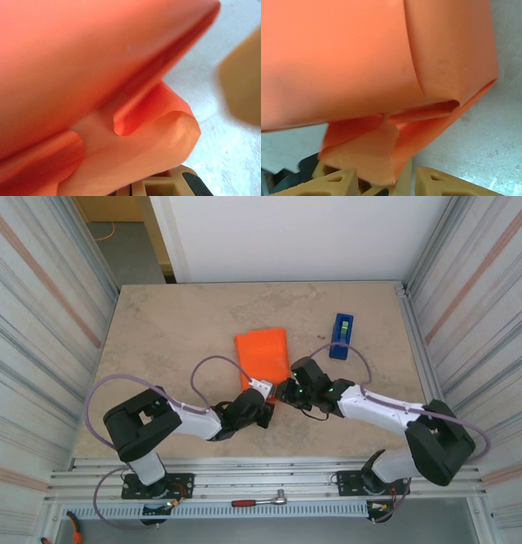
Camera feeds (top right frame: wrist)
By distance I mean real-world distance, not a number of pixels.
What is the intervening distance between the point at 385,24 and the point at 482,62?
0.05 m

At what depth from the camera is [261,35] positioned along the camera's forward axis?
0.13 m

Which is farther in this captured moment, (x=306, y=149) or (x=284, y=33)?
(x=306, y=149)

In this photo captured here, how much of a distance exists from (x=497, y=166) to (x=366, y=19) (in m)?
0.11

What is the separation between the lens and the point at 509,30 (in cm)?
12.2

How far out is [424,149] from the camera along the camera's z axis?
16.2cm

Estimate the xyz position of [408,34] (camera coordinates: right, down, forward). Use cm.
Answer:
(0.6, -2.2, 7.8)

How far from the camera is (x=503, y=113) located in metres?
0.13

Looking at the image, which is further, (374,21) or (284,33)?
(284,33)

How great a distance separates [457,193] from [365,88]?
0.170 ft

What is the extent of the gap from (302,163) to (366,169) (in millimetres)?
44

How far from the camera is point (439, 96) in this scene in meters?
0.08

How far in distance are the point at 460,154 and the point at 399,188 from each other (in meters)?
0.05

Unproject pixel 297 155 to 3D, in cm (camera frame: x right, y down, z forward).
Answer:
(-11.5, 7.0, 26.7)

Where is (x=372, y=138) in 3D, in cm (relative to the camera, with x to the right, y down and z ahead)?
(-1.2, 2.6, 13.9)

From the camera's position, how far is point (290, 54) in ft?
0.38

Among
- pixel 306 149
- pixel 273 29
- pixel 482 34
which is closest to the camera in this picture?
pixel 482 34

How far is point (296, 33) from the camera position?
0.371ft

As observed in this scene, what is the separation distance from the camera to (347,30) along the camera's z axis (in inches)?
3.65

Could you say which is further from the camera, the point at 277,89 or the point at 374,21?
the point at 277,89

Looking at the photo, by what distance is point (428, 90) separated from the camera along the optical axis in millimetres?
79

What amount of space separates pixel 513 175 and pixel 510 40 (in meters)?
0.08

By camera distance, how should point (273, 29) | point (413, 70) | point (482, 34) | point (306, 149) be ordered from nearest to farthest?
point (413, 70)
point (482, 34)
point (273, 29)
point (306, 149)
